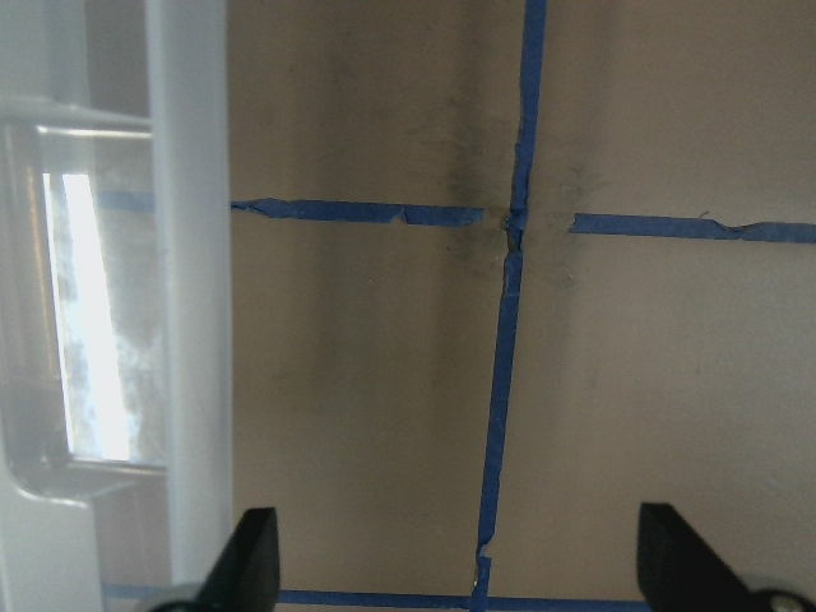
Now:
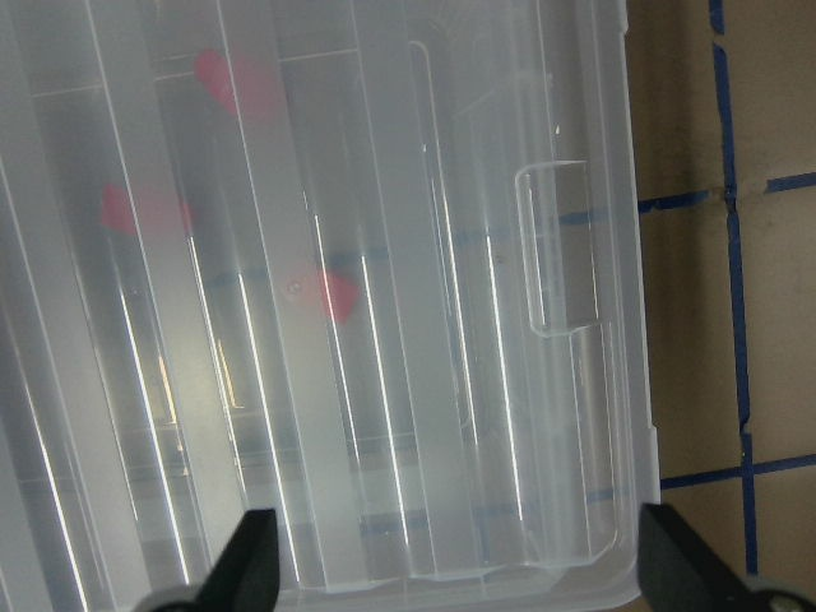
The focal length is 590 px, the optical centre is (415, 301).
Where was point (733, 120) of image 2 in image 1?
[540, 107]
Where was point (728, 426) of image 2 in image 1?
[461, 545]
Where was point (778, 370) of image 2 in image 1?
[544, 485]
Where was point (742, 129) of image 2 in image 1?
[552, 125]
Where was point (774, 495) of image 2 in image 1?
out of view
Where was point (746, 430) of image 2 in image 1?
[485, 553]
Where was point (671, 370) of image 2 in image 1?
[390, 456]
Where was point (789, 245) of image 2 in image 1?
[591, 316]
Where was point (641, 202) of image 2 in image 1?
[380, 205]
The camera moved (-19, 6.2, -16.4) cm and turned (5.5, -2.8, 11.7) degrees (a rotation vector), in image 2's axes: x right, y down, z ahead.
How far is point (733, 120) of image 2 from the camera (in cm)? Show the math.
Match in image 1: (540, 107)
Lens distortion: small
Corrected for the turn = (540, 107) rotated by (-5.5, 2.8, -11.7) degrees = (531, 143)
Parallax in x = 531 − 733 = -202 px
Pixels from centre = 531 − 415 = 116 px
Depth = (focal length × move right − pixels from centre × move ahead) / parallax = (590 × (-19) − 116 × (-16.4)) / (-202) = (-11210 − (-1902.4)) / (-202) = -9307.6 / (-202) = 46.1 cm
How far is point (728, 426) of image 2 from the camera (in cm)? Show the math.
Match in image 1: (461, 545)
Lens distortion: small
Corrected for the turn = (461, 545) rotated by (-5.5, 2.8, -11.7) degrees = (550, 597)
Parallax in x = 550 − 728 = -178 px
Pixels from centre = 550 − 415 = 135 px
Depth = (focal length × move right − pixels from centre × move ahead) / parallax = (590 × (-19) − 135 × (-16.4)) / (-178) = (-11210 − (-2214)) / (-178) = -8996 / (-178) = 50.5 cm
